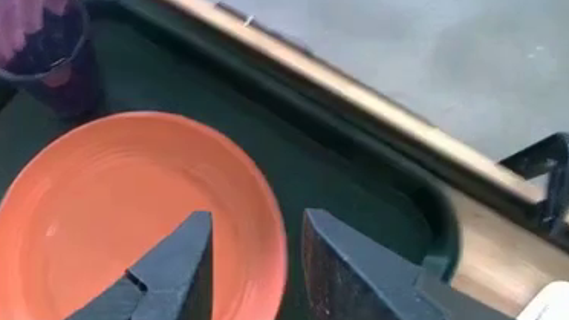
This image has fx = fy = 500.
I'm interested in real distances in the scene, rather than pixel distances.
d(point 415,287, point 421,236): 41 cm
straight-line distance point 305,176 to point 159,140: 14 cm
shallower of point 23,302 and point 351,23: Point 23,302
distance point 23,302 to point 351,23: 128 cm
point 421,236 depth estimate: 47 cm
viewer distance to point 305,176: 47 cm
depth reading for point 159,140: 44 cm
point 415,287 distance from viewpoint: 7 cm
